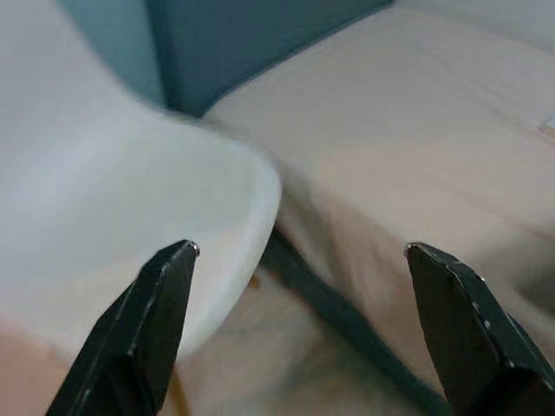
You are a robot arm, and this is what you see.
The depth at the spot at (x=343, y=272) is 0.688 m.
The depth at the spot at (x=249, y=87) is 0.793 m.
The depth at the spot at (x=305, y=230) is 0.731 m.
